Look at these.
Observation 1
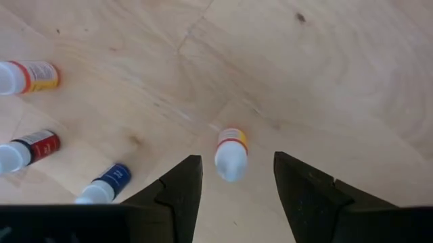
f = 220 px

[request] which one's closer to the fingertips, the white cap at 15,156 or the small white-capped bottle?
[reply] the small white-capped bottle
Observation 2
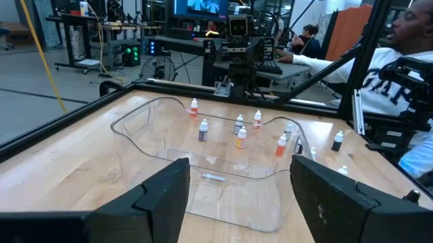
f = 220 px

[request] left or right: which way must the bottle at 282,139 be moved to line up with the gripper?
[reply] left
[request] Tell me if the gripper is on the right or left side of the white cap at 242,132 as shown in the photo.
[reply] left
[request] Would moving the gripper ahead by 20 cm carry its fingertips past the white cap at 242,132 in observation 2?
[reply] no
